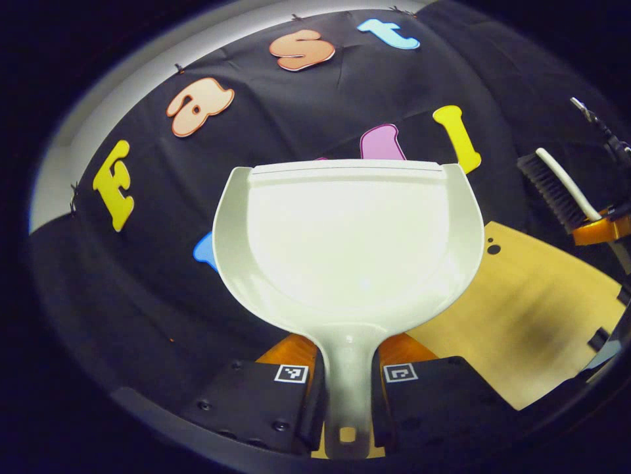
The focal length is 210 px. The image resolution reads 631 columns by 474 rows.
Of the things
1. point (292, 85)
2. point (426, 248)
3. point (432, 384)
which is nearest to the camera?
point (432, 384)

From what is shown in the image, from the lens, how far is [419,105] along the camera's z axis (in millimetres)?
306

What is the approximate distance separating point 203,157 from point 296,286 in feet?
1.372

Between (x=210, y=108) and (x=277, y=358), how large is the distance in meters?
0.510

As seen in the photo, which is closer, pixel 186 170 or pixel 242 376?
pixel 242 376

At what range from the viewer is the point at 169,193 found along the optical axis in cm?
40.9

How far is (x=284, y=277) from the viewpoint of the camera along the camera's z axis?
5.20 inches

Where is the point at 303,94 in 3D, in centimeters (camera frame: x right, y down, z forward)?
(-3.5, -31.6, 31.9)

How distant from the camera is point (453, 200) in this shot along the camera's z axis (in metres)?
0.117

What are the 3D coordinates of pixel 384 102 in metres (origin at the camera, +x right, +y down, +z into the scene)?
(0.125, -0.307, 0.317)

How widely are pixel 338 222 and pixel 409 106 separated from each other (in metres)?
0.382

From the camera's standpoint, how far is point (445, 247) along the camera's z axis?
11.6cm

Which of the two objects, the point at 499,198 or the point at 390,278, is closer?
the point at 390,278

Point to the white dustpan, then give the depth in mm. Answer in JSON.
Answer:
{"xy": [351, 243], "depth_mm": 130}

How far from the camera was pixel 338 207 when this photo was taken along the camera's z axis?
0.440 feet

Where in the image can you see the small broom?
(557, 187)

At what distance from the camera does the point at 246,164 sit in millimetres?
390

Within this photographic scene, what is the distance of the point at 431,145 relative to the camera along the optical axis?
342 millimetres

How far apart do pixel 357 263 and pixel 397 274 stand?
0.086 feet
